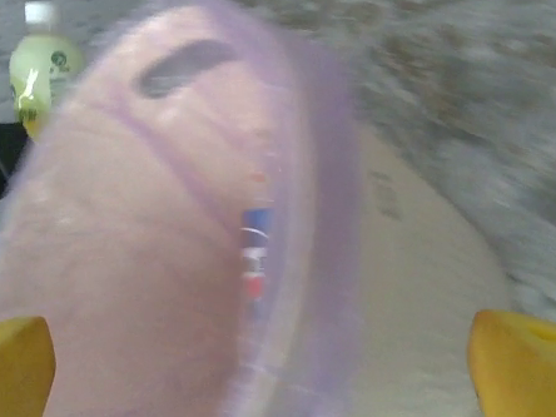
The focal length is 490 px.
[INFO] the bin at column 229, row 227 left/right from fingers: left: 2.2 centimetres
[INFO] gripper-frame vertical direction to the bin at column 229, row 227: down
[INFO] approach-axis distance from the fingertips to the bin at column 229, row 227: 27.1 centimetres
